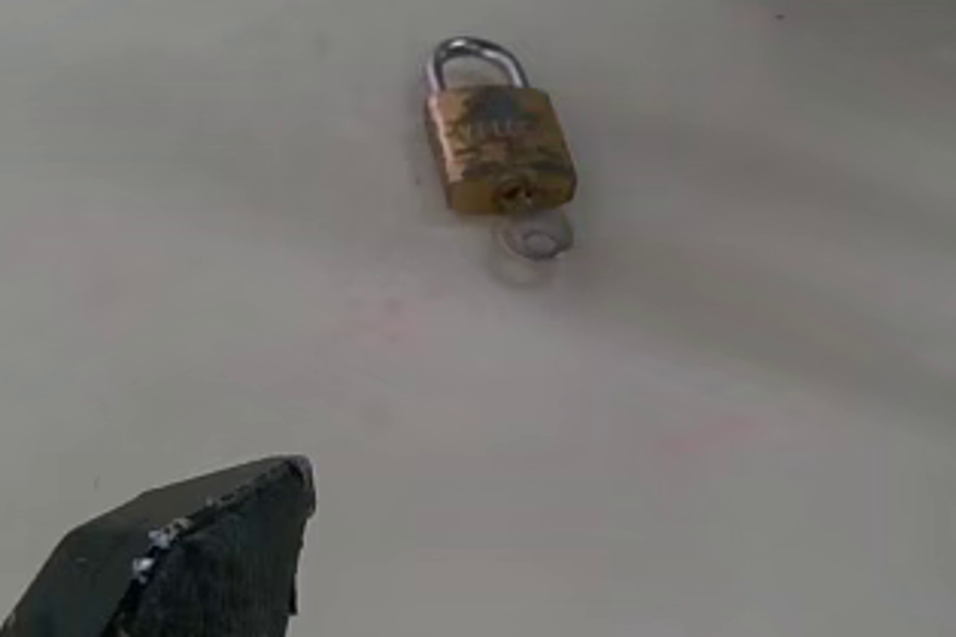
depth at the tiny golden-brass padlock @ (499, 144) - 20.4 cm
the tiny golden-brass padlock @ (499, 144) width - 2.3 cm
